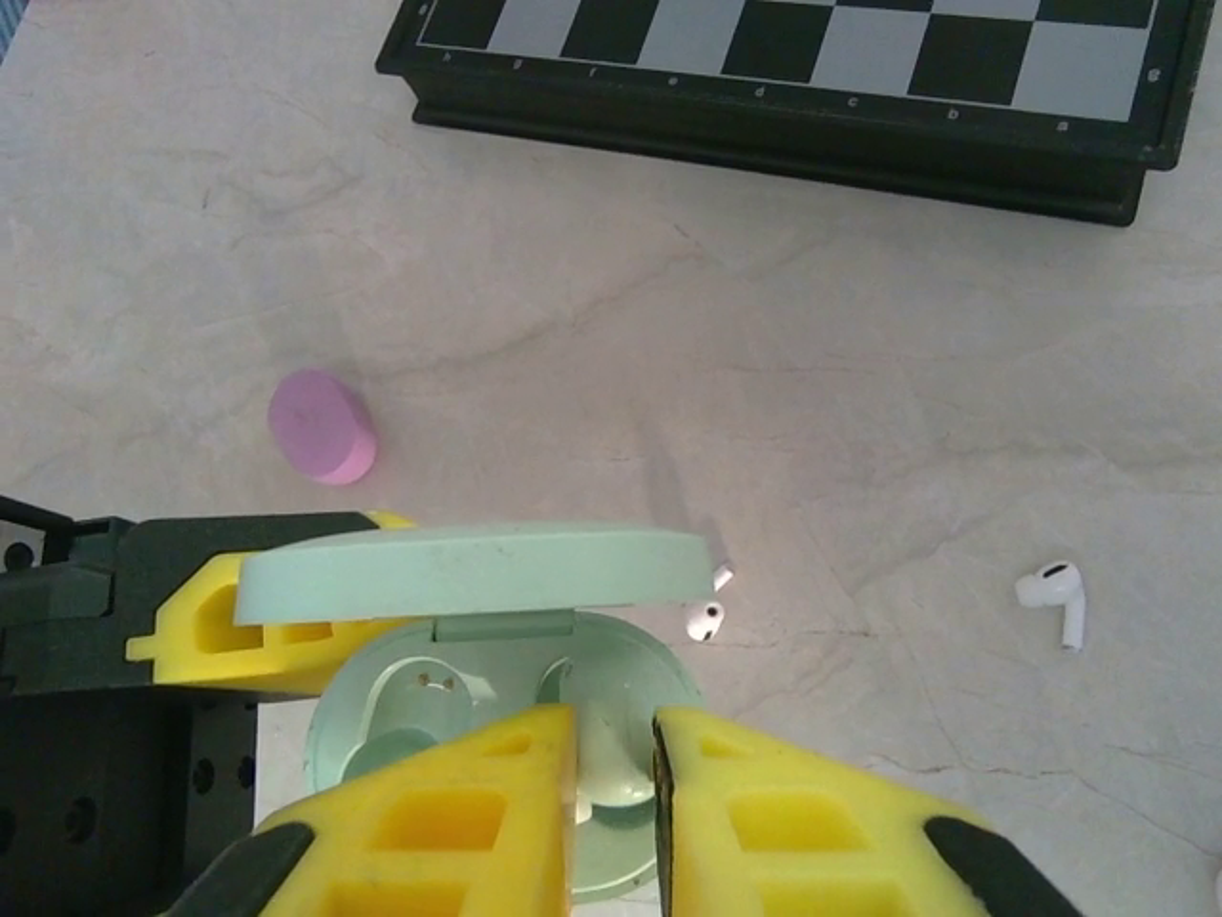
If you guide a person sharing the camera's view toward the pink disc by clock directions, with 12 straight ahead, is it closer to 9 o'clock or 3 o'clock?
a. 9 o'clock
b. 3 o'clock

a

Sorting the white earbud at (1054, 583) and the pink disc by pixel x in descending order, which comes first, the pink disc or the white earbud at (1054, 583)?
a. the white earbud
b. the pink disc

a

